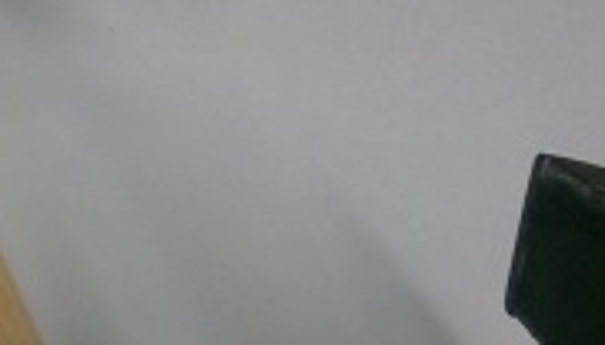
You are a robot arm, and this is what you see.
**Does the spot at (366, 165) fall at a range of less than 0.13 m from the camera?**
No

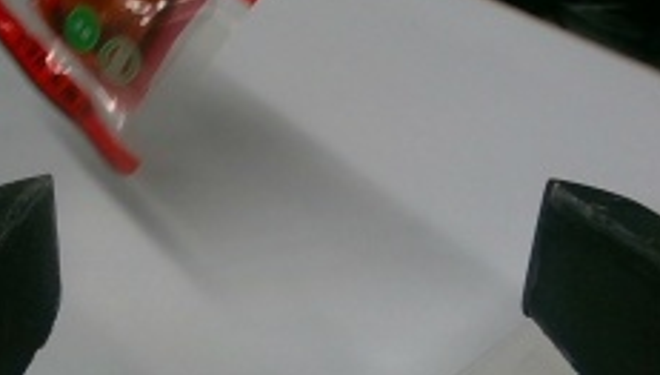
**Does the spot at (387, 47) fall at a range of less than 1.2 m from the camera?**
Yes

